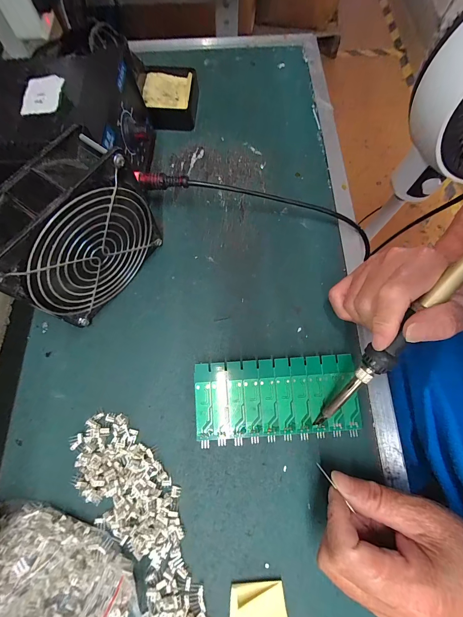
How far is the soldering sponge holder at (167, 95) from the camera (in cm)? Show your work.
Edge pixels: (170, 67), (170, 130)
Actual span ≈ 7.6 cm
Span in the image = 130 − 67 = 63 px
Focal length ≈ 280 px
Depth = focal length × actual span ÷ span in the image = 280 × 7.6 ÷ 63 = 33.8 cm
